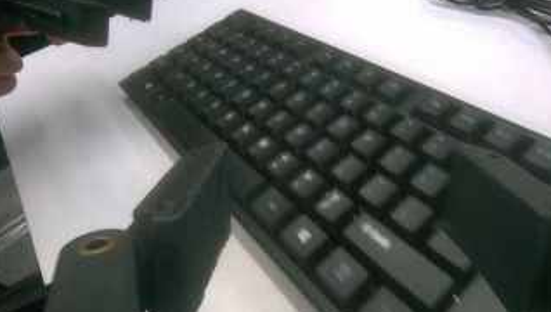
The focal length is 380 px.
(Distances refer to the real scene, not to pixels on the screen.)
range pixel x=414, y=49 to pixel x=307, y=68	0.087 m
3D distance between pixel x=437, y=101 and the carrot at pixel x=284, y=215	no carrot visible
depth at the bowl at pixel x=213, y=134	not in the image
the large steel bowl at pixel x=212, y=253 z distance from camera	can't see any large steel bowl
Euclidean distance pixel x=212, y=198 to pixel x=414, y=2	0.300 m
